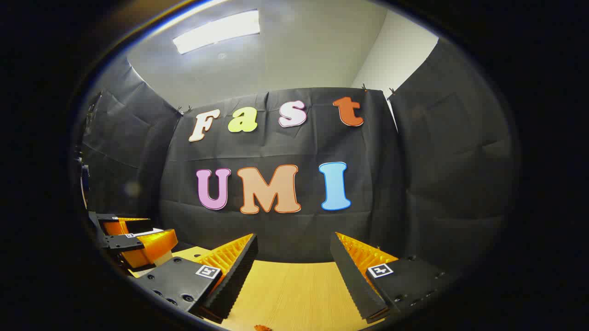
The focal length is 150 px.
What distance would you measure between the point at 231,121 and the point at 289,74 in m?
1.686

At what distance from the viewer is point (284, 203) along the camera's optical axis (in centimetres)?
83.3

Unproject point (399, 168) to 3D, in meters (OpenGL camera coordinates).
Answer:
(0.658, 0.085, -0.743)

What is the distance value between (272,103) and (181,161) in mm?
944

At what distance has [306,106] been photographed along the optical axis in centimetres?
98.7

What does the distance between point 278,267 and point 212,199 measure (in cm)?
63.6

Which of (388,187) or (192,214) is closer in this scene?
(388,187)

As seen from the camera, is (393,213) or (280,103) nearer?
(393,213)

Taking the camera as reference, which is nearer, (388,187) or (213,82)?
(388,187)

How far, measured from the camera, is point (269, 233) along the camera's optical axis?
31.90 inches

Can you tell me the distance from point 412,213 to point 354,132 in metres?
0.677

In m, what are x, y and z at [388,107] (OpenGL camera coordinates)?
(0.739, 0.622, -0.838)

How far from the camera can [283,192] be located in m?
0.846

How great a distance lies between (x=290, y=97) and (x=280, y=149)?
55.9 cm

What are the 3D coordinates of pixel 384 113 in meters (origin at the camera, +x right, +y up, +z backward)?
(0.673, 0.537, -0.828)

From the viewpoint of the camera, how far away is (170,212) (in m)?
0.948

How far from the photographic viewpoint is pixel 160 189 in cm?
103.2

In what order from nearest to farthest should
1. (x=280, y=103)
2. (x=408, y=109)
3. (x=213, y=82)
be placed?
(x=408, y=109), (x=280, y=103), (x=213, y=82)

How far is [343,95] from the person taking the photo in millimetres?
950

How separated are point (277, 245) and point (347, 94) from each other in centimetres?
128.8

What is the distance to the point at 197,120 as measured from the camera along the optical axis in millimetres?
1191

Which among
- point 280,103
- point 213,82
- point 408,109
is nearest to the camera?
point 408,109

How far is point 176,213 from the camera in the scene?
0.936 meters
